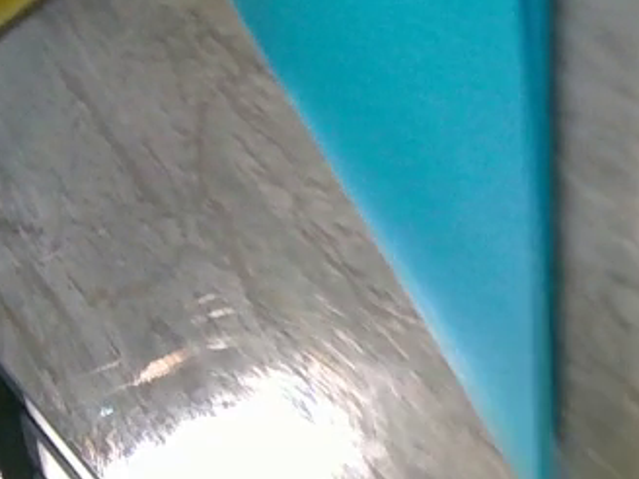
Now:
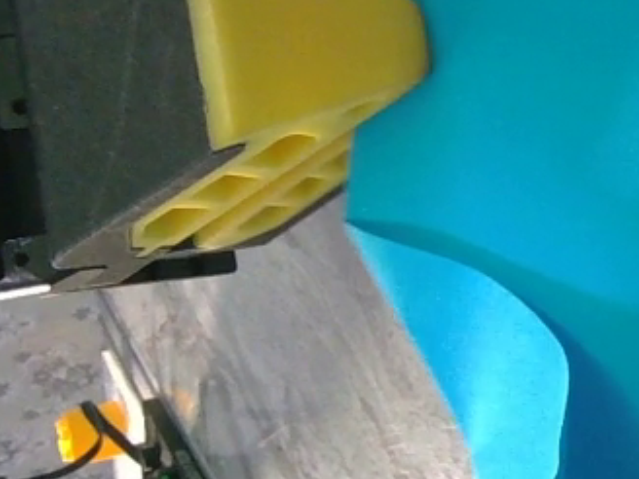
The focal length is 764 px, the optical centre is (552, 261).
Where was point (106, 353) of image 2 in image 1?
out of view
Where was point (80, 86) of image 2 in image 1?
out of view
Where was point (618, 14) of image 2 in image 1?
out of view
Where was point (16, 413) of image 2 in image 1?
out of view
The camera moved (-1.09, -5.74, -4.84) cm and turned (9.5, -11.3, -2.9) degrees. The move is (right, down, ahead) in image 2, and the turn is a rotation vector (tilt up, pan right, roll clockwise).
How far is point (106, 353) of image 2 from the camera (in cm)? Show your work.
Match in image 1: out of view, so can't triangulate
Estimated depth ≈ 66.1 cm
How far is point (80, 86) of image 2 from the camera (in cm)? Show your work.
Match in image 1: out of view, so can't triangulate
Estimated depth ≈ 11.9 cm
